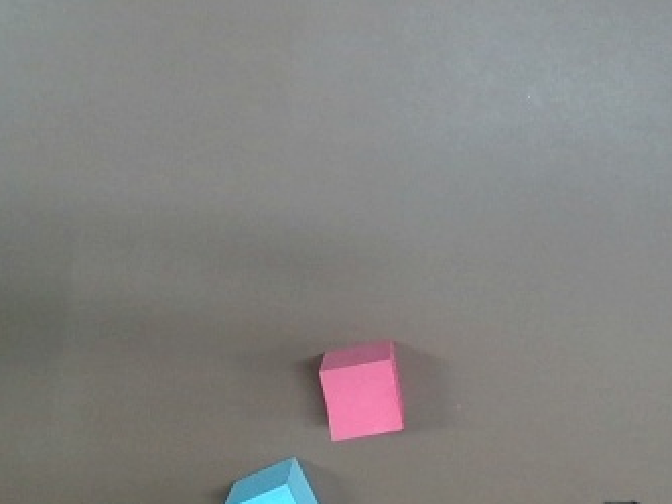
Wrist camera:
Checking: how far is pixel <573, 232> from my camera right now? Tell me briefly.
The depth of pixel <573, 232> is 65.6cm.
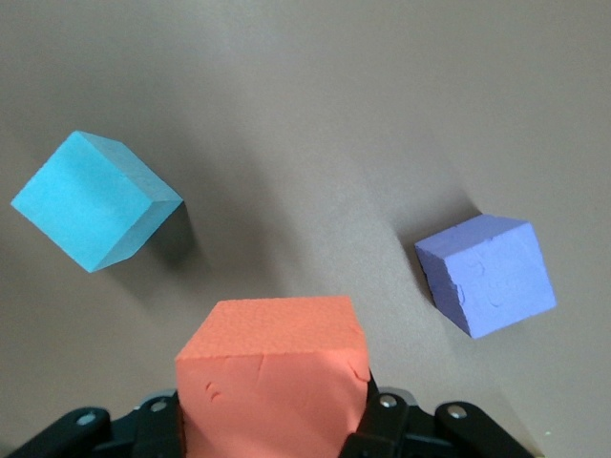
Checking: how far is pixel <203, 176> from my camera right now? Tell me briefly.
The depth of pixel <203, 176> is 27.2cm.
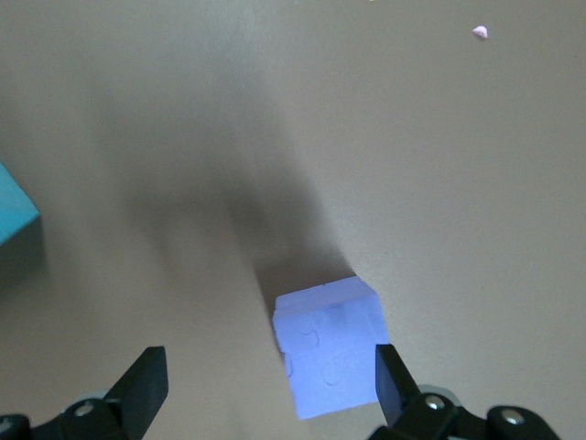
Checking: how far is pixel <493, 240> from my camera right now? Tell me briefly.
The depth of pixel <493, 240> is 25.2cm.
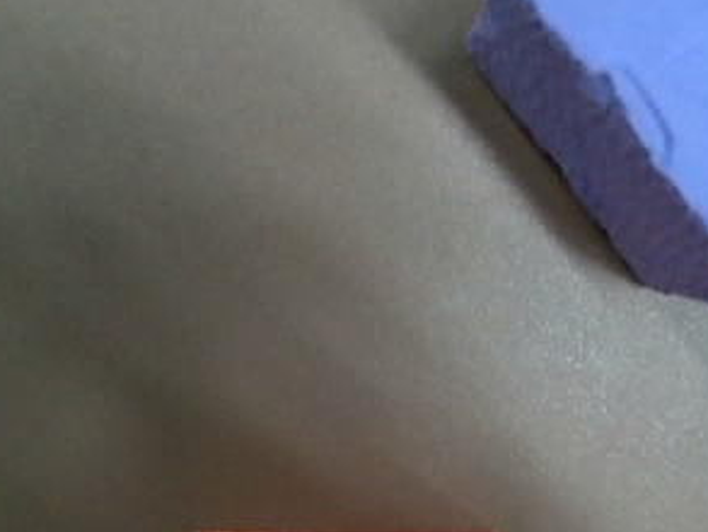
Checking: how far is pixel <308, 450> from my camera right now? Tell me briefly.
The depth of pixel <308, 450> is 17.5cm.
